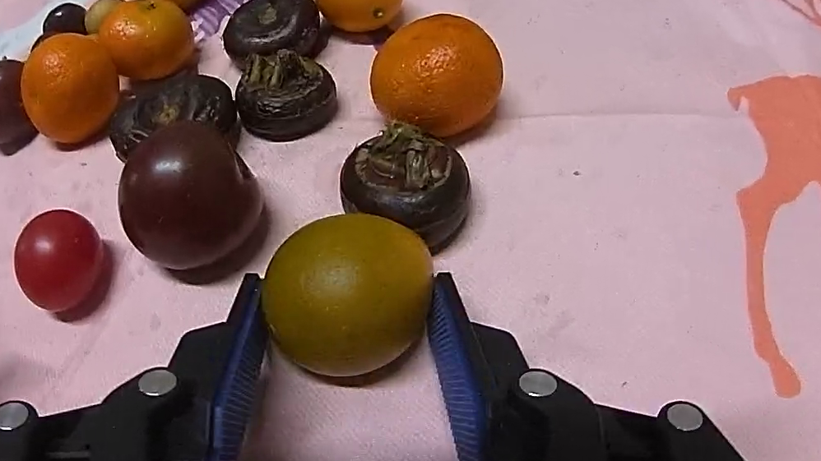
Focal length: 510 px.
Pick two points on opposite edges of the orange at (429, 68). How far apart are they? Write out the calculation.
Real span ≈ 4.2 cm
Endpoints: (378, 50), (498, 94)
Span in pixels = sqrt((498 - 378)^2 + (94 - 50)^2) = 128 px
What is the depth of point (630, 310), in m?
0.11
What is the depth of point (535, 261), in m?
0.13
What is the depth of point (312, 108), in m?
0.17
